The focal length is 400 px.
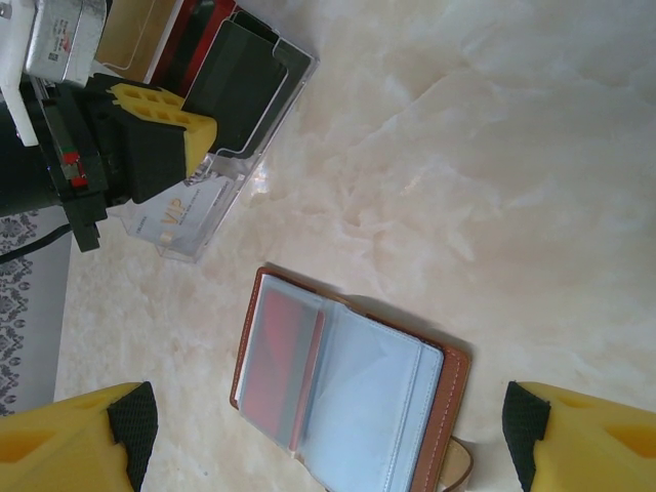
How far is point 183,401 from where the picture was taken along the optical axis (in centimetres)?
34.7

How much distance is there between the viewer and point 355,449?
207 millimetres

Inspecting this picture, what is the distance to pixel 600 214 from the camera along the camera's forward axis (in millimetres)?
152

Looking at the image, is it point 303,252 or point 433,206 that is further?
point 303,252

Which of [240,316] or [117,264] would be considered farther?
[117,264]

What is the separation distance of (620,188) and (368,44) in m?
0.159

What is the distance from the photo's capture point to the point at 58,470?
62mm

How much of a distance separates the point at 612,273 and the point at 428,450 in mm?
108

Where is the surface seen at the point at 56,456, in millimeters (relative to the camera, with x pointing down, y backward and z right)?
(32, -62, -42)

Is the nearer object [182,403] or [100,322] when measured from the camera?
[182,403]

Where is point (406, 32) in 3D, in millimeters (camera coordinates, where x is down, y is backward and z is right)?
(-120, -221, 43)

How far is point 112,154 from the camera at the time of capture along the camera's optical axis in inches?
8.72

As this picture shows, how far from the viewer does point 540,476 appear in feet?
0.258

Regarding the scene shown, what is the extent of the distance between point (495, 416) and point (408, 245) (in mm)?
88

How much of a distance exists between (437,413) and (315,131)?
0.182 metres

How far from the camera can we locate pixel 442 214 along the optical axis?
197 mm

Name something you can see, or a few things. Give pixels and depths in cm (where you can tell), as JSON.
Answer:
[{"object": "clear box", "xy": [219, 174]}, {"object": "red card", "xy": [279, 374], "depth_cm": 25.0}]

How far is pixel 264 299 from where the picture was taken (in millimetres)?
267
